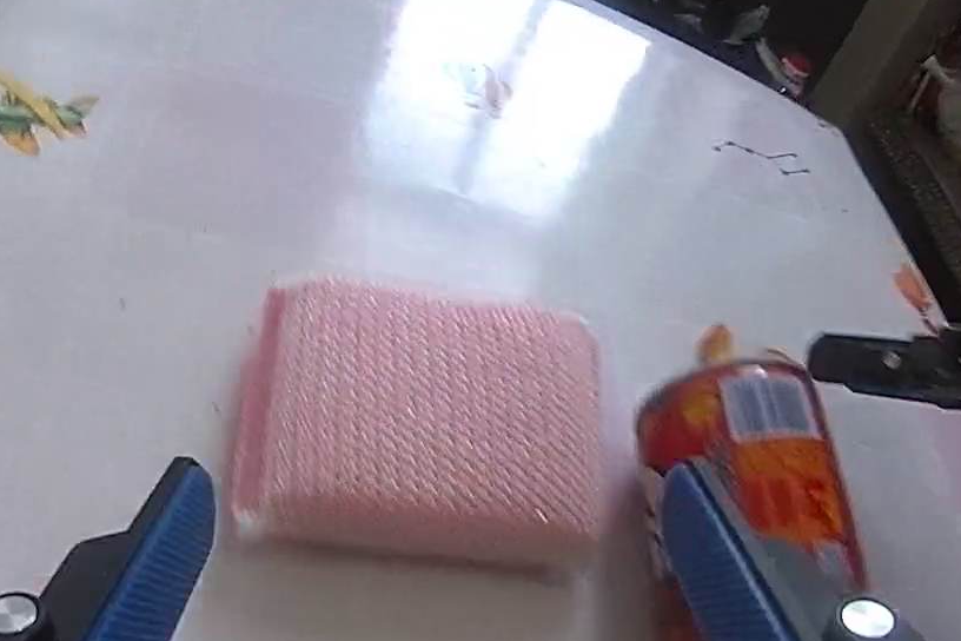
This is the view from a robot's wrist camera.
Suppose the red drink can at pixel [764, 464] is to be moved into the pink sponge at pixel [423, 435]'s column of the photo. Is the needed shift toward the right?
A. no
B. yes
A. no
An instruction says 'move ___ from the pink sponge at pixel [423, 435] to reach the red drink can at pixel [764, 464]' in the camera's view. Which word would make it wrong, right or left?
A. right
B. left
B. left
